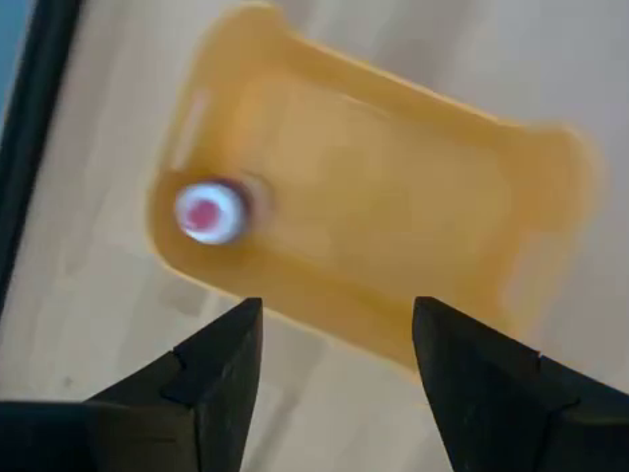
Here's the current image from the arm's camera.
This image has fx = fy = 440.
**Question:** Can you tell how far pixel 153,381 is from the camera (cm)?
**Answer:** Roughly 6.2 centimeters.

**Question:** What is the distance between the camera and pixel 264,140 (cm)?
**Answer:** Roughly 30.0 centimeters.

**Question:** From this vantage point, how far off is pixel 52,219 (cm)?
**Answer:** Roughly 31.5 centimeters.

**Question:** How much distance lies between pixel 153,381 and pixel 52,219, point to point (cm)?
**Answer:** Roughly 31.0 centimeters.

**Question:** In this picture, how far from the camera is pixel 36,278 (cm)?
**Answer:** Roughly 32.3 centimeters.

**Question:** Distance from pixel 36,278 to pixel 204,176 (cm)?
**Answer:** Roughly 16.1 centimeters.

